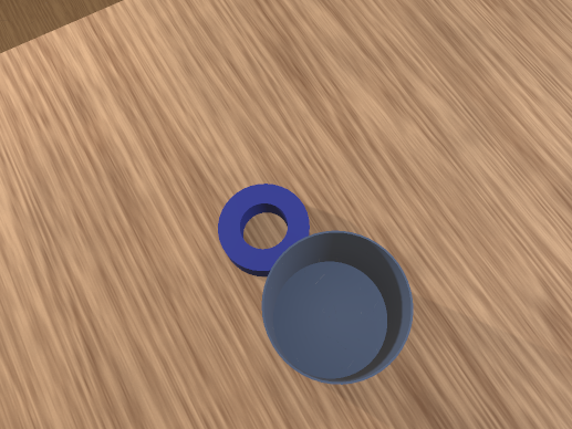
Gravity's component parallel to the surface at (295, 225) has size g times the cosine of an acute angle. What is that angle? around 90 deg
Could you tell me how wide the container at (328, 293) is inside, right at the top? around 8 centimetres
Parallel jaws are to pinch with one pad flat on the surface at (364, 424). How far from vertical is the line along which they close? around 0 deg
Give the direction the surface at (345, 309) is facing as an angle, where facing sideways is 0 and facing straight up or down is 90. around 90 deg
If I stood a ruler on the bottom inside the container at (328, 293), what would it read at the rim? around 7 centimetres
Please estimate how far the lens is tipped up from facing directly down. around 19 deg
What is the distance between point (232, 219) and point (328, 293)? around 8 centimetres
